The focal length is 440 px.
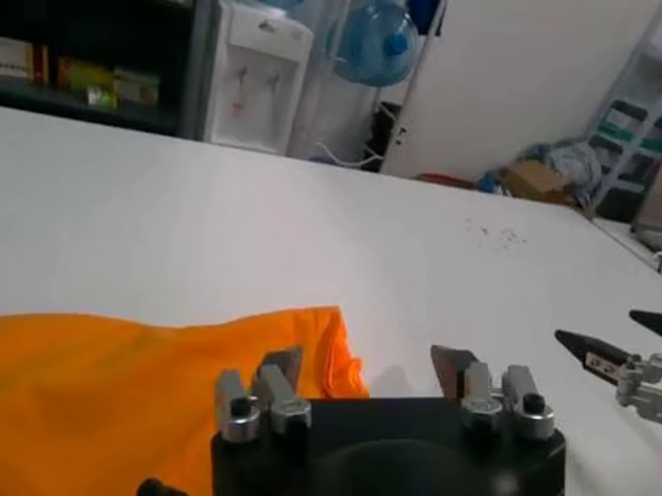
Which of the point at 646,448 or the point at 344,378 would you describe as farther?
the point at 646,448

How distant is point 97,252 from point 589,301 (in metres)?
0.572

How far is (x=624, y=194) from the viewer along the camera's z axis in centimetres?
243.0

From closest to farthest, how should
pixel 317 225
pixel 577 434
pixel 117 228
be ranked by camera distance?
pixel 577 434
pixel 117 228
pixel 317 225

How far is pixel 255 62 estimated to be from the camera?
1.460m

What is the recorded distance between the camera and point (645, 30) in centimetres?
217.7

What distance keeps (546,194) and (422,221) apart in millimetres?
1828

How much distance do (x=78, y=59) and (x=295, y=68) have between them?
778 millimetres

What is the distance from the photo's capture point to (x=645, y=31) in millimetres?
2177

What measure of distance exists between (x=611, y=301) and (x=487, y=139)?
1.931 m

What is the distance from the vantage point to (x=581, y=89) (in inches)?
90.73

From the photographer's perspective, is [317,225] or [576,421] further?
[317,225]

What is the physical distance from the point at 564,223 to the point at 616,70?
2.052 metres

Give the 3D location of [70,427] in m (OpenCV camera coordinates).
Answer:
(-0.138, 0.095, 0.239)

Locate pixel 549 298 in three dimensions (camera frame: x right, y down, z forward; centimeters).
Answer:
(27.4, 6.3, 54.0)

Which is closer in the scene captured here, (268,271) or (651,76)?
(268,271)

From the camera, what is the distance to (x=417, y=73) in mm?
1655

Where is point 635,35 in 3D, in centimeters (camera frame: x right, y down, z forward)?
(156.8, -109.2, 219.4)

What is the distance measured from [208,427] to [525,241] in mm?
567

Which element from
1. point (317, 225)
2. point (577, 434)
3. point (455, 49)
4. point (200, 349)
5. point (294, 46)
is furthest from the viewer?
point (455, 49)

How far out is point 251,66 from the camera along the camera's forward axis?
4.806 feet

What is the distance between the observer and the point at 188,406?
10.65 inches

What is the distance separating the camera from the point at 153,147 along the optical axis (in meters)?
0.571
